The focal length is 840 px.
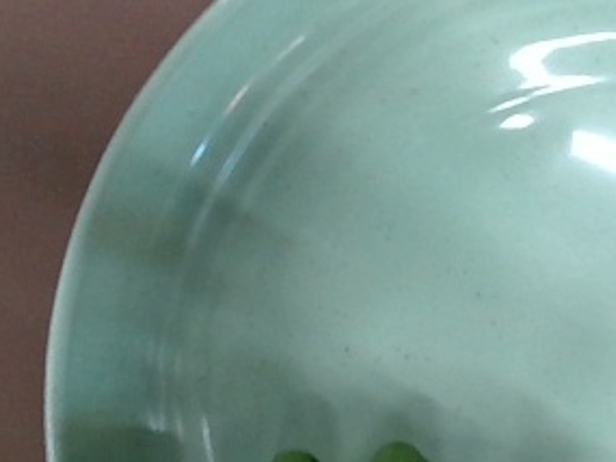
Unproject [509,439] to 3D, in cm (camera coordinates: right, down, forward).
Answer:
(3.8, 3.9, 15.6)

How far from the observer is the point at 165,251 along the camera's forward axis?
152 mm

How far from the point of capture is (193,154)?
0.147 meters

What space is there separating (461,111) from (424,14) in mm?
18

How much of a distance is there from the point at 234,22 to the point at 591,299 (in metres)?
0.080

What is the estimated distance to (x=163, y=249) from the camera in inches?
5.99

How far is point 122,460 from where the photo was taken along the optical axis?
0.156 m

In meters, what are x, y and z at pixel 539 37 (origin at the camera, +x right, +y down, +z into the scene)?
(0.041, -0.034, 0.144)

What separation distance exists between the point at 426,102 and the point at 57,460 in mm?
88

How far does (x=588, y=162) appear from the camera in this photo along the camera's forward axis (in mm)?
146

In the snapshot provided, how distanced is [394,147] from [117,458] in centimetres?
7.4

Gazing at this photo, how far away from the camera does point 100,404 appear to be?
0.151 meters

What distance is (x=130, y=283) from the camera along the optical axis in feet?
0.493

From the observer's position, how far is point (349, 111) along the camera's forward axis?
0.492ft

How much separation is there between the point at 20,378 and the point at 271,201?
2.43 inches

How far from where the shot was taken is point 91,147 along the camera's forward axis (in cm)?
16.2

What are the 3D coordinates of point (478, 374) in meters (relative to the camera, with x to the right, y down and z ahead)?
(0.032, 0.027, 0.155)

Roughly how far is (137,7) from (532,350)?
0.317ft

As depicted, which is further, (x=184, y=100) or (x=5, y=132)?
(x=5, y=132)
